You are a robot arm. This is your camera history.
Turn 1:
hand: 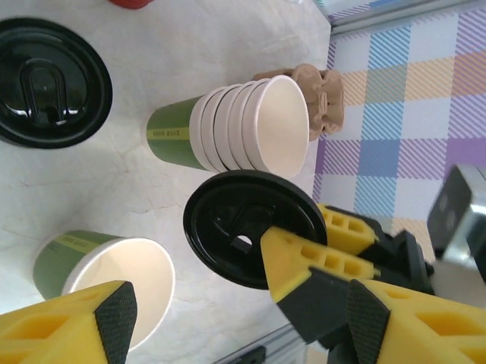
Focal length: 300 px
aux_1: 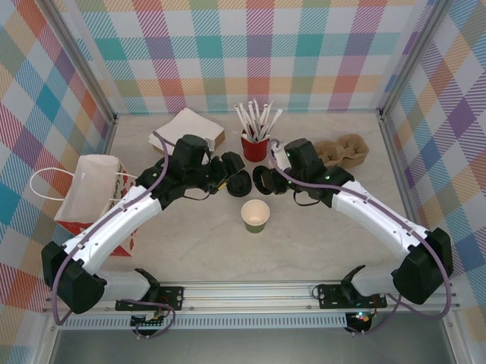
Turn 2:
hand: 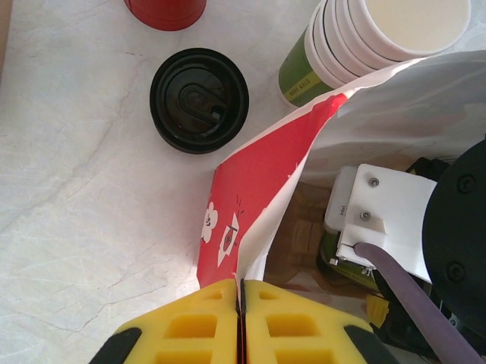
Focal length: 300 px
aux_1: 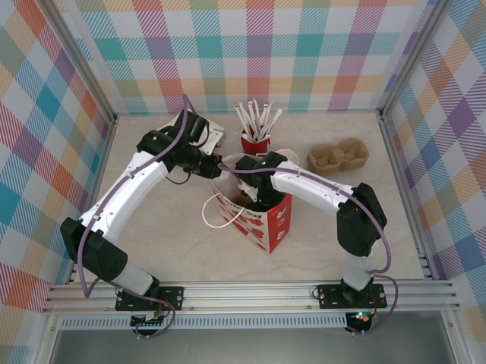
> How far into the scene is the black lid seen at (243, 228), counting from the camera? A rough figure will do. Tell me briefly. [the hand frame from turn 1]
About 186 mm from the camera.
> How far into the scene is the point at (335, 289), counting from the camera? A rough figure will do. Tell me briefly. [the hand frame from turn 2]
Roughly 279 mm from the viewpoint.
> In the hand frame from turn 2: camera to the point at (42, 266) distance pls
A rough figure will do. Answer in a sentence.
That's 281 mm.
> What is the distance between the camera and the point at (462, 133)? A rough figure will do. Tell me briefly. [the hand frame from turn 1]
Looks like 600 mm.
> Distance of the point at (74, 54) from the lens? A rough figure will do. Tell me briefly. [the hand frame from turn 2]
299 mm or so.
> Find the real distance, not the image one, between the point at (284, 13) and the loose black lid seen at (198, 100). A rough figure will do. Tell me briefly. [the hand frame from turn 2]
Roughly 177 mm in a straight line.
